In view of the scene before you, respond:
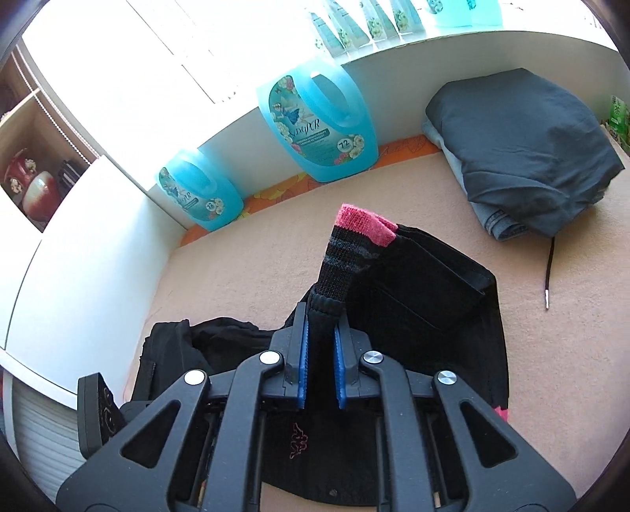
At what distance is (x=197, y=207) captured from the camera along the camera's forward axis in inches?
20.62

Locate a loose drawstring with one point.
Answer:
(549, 268)

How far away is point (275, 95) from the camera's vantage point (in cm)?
30.8

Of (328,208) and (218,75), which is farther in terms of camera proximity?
(218,75)

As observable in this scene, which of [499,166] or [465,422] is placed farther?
[499,166]

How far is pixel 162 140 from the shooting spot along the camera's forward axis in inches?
25.90

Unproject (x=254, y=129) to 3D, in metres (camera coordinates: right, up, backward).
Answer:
(-0.123, 0.240, -0.431)

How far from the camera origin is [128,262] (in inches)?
20.82

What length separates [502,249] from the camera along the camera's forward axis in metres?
0.207

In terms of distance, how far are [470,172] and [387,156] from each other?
0.212m

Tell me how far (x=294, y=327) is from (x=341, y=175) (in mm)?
368

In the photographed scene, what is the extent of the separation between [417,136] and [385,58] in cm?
16.2

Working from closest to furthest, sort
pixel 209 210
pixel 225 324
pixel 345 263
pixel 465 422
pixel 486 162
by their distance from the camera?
pixel 465 422, pixel 345 263, pixel 486 162, pixel 225 324, pixel 209 210

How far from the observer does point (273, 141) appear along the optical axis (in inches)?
17.85

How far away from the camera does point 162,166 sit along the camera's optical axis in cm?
43.4

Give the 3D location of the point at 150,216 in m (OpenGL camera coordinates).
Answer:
(-0.511, 0.103, -0.617)

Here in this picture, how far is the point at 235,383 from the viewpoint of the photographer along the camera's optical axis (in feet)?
0.209

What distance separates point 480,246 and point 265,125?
1.376 feet
